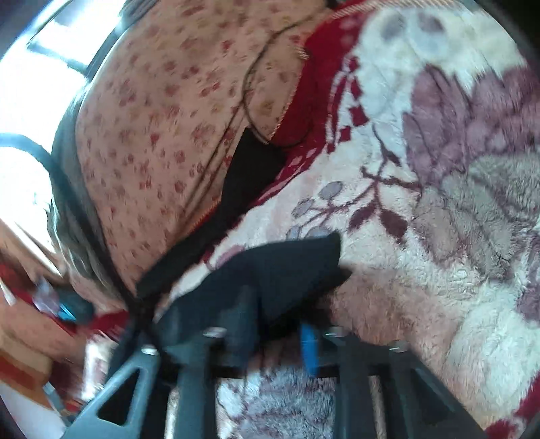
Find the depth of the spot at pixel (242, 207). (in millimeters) 297
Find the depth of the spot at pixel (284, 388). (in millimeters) 113
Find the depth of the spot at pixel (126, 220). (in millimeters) 464
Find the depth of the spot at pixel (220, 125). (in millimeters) 332
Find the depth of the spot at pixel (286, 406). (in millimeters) 105
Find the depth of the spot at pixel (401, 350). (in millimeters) 63
